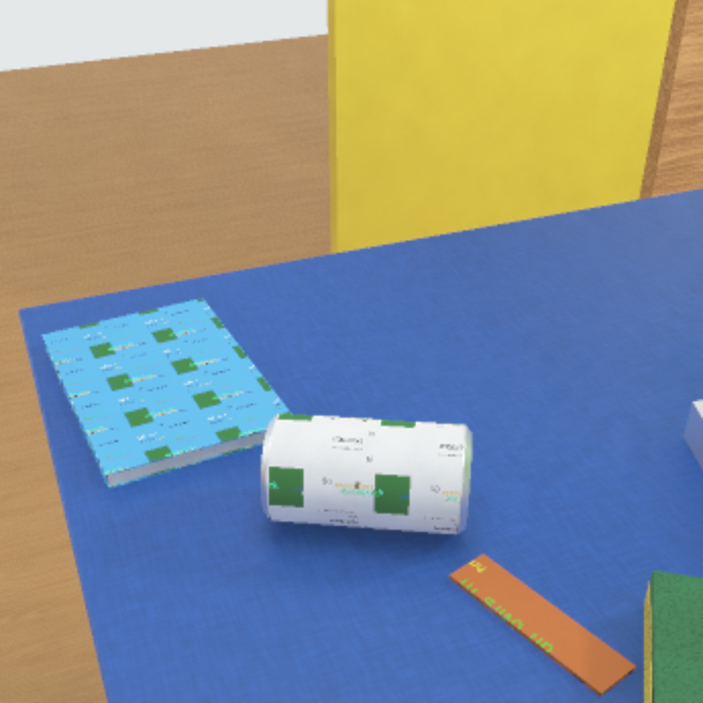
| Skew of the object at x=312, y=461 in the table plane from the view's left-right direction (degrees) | 6 |
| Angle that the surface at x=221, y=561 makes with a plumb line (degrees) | 90 |
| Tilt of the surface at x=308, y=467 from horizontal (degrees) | 50 |
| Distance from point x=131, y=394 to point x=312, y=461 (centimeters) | 19.9 |
